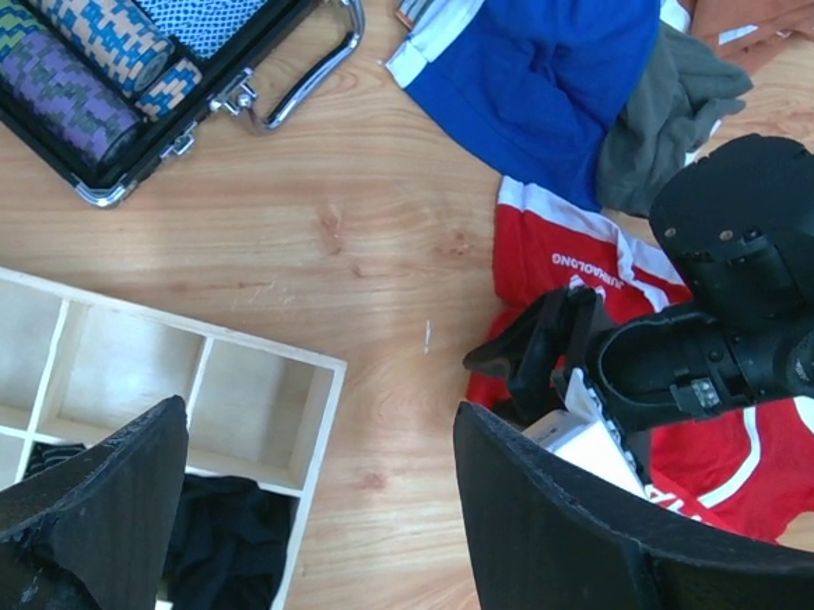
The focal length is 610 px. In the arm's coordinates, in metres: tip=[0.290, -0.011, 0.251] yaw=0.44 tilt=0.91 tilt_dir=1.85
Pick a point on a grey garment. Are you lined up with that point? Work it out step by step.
Grey garment: at (691, 87)
Spot straight below the gripper: (242, 368)
Error right in the picture: about 0.289 m
Error up in the picture: about 0.190 m
Picture right, in the arm's axes = (cos(yaw), sin(yaw)) = (cos(0.44), sin(0.44)) = (0.905, 0.426)
Picture up, in the arm's axes = (-sin(yaw), cos(yaw)) = (-0.426, 0.905)
Move = error right * picture right + error up * picture up = 0.289 * (0.905, 0.426) + 0.190 * (-0.426, 0.905) = (0.181, 0.295) m
New position = tip + move = (0.290, -0.011) + (0.181, 0.295) = (0.471, 0.284) m
Distance to move = sqrt(0.181^2 + 0.295^2) = 0.346 m
Lined up (within 0.02 m)? 0.346 >= 0.02, so no
